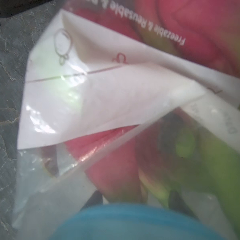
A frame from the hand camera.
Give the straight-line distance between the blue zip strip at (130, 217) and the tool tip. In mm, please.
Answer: 40
